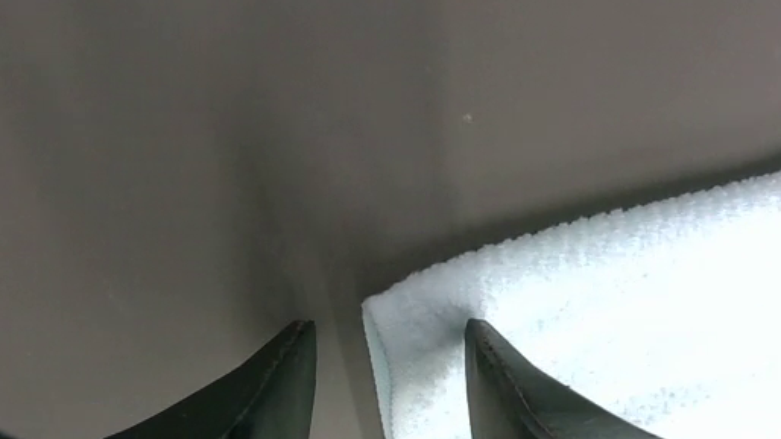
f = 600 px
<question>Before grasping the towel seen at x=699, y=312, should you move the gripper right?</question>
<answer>Yep</answer>
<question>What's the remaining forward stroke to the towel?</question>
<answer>2.0 cm from the fingertips.</answer>
